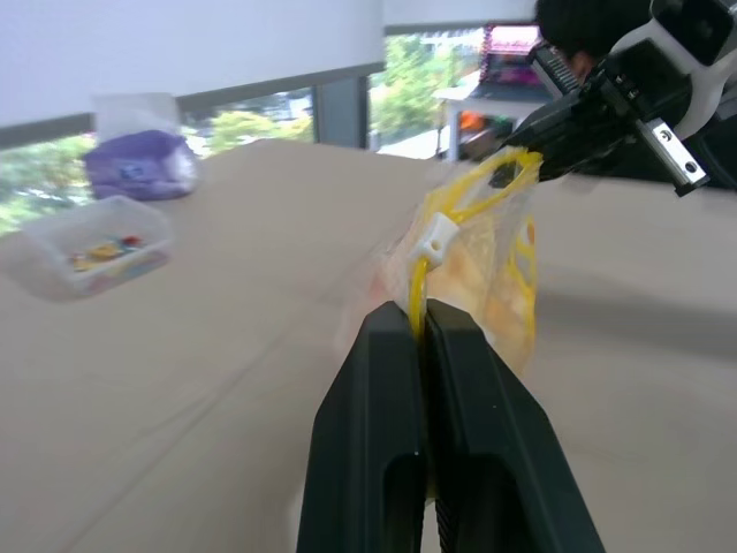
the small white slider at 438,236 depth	9.5 centimetres.
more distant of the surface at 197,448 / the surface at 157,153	The surface at 157,153.
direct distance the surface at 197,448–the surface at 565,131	26.4 centimetres.
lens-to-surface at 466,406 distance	6.3 centimetres.
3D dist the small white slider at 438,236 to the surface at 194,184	53.9 centimetres.
